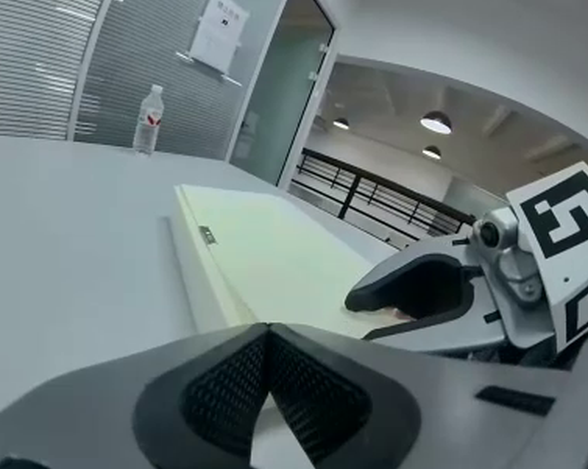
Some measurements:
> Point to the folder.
(273,254)
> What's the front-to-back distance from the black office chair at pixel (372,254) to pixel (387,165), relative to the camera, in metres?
No black office chair in this image
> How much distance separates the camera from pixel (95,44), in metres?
0.61
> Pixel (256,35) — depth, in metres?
1.27
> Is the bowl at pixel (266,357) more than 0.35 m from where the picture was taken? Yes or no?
Not found
